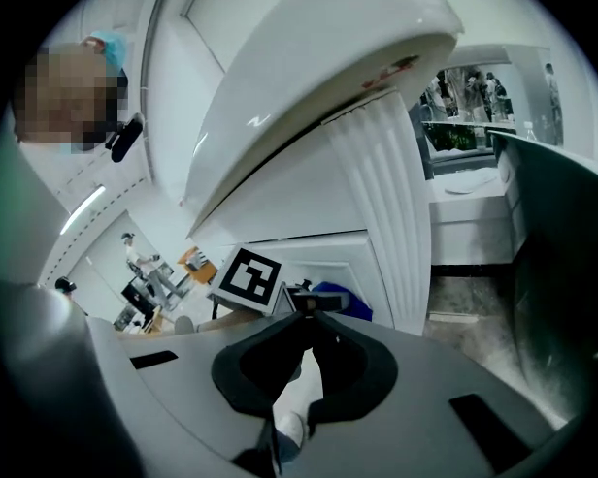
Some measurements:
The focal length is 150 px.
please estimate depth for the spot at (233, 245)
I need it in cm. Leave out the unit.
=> 35.8
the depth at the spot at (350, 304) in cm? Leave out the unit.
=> 20.0
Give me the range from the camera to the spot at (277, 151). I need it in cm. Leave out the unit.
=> 11.7
